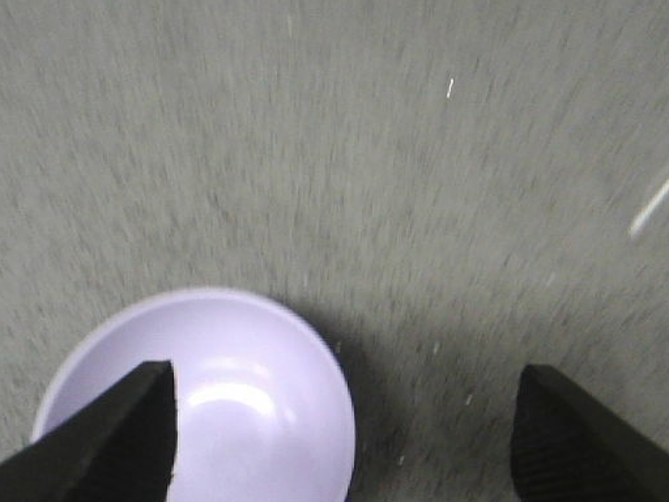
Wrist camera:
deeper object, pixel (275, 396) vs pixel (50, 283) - Pixel (50, 283).
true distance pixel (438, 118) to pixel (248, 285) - 16 cm.
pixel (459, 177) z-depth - 38 cm.
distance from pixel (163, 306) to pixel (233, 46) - 20 cm.
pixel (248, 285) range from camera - 35 cm.
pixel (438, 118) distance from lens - 40 cm.
